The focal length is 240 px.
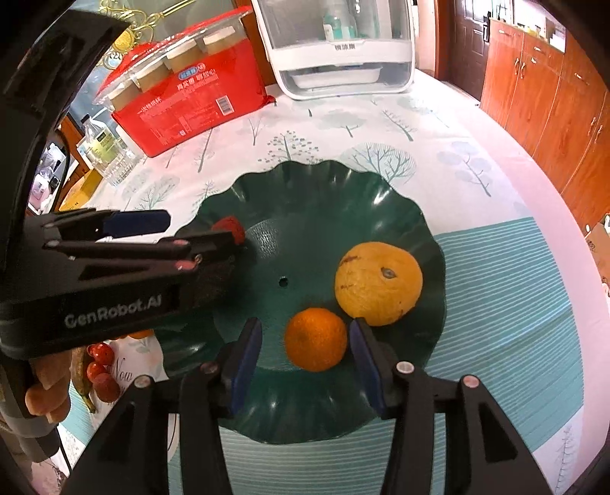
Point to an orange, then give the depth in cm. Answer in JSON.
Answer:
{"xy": [315, 339], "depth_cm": 12.7}

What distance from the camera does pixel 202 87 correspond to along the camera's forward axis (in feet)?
0.938

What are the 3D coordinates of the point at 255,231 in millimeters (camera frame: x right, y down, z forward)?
(-46, -28, 211)

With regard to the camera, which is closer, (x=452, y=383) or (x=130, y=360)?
(x=452, y=383)

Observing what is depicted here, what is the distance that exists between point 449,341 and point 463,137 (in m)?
0.283

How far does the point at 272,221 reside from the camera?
0.696 ft

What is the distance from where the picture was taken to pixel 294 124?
0.309 m

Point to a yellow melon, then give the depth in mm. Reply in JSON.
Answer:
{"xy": [378, 283], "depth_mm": 121}

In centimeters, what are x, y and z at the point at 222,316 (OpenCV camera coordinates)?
(-6.8, 4.5, 17.9)

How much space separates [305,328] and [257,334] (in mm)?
33

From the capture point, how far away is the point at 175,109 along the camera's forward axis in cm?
30.3

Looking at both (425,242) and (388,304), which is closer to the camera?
(388,304)

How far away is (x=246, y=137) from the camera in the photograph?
31.9cm

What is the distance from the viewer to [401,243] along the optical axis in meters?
0.165

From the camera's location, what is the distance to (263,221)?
21.5 centimetres

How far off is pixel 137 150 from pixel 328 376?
59.8 centimetres

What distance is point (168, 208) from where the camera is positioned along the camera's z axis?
0.276m

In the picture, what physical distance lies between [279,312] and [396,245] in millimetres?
102
